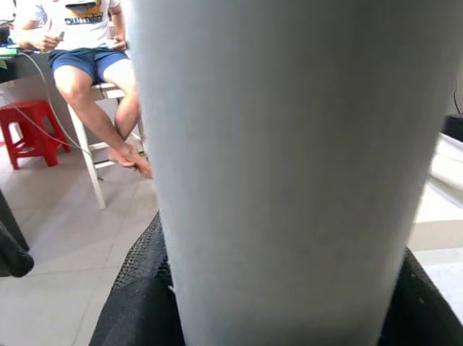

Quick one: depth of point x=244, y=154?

About 4.8 cm

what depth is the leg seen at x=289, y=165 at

About 4.8 cm

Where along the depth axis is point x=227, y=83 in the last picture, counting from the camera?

About 4.5 cm

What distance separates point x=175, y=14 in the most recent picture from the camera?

About 4.3 cm

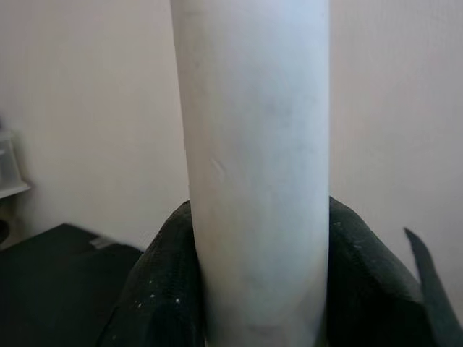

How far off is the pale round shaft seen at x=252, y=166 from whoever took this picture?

About 5.6 cm

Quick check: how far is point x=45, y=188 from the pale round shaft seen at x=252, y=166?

About 87.4 cm

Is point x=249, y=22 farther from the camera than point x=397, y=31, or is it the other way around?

Point x=397, y=31

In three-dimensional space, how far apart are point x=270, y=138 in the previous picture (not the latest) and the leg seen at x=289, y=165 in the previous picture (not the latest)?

About 0.6 cm

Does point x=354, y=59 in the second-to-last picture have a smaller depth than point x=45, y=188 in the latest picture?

Yes

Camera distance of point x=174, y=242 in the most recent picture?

About 6.6 cm

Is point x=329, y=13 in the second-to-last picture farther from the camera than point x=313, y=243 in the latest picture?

No

